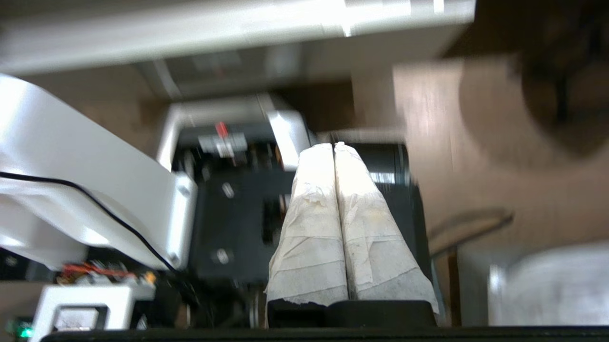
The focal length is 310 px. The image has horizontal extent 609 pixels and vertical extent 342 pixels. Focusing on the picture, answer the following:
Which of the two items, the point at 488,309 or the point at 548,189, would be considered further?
the point at 548,189

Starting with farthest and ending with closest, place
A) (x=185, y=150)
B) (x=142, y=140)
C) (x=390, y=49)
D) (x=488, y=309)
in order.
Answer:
(x=142, y=140)
(x=185, y=150)
(x=488, y=309)
(x=390, y=49)

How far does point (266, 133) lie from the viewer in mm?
800

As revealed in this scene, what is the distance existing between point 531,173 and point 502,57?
1.196 feet

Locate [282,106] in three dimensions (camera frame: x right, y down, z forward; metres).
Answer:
(-0.063, -0.171, 0.791)

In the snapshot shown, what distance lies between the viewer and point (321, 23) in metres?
0.447

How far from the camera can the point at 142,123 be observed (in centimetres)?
110.3

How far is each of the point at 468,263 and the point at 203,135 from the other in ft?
2.564

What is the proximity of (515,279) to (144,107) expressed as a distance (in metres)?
1.216

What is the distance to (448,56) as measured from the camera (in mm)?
961

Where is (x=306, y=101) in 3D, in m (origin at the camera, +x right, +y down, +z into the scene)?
(-0.004, -0.237, 1.021)

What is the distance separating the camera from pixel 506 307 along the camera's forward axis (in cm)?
63.2

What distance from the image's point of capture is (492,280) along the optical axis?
0.692m

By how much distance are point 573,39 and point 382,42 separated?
2.669 ft

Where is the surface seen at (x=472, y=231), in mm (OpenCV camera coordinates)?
(511, 180, 950)

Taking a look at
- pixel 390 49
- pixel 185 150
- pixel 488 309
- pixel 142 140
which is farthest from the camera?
pixel 142 140

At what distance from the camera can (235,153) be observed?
2.695ft

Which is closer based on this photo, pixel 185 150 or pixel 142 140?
pixel 185 150

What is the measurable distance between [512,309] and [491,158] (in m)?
0.483

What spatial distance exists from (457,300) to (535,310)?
0.422 metres

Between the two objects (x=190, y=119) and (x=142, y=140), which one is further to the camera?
(x=142, y=140)

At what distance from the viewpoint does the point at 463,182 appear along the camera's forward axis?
0.956m

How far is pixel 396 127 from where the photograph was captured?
98.3 cm
